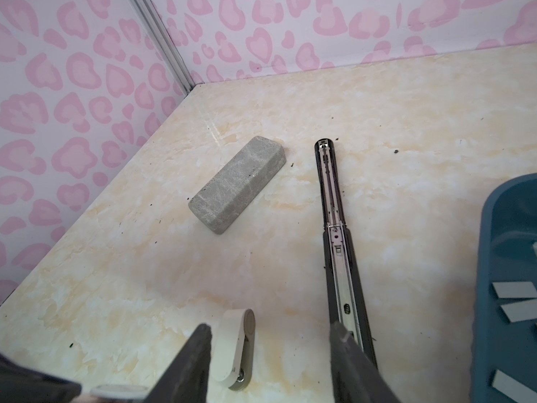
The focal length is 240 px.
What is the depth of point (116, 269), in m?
0.384
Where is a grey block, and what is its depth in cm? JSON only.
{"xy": [225, 195], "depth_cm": 34.9}
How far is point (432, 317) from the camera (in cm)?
21.5
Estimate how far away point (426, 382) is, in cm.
19.2
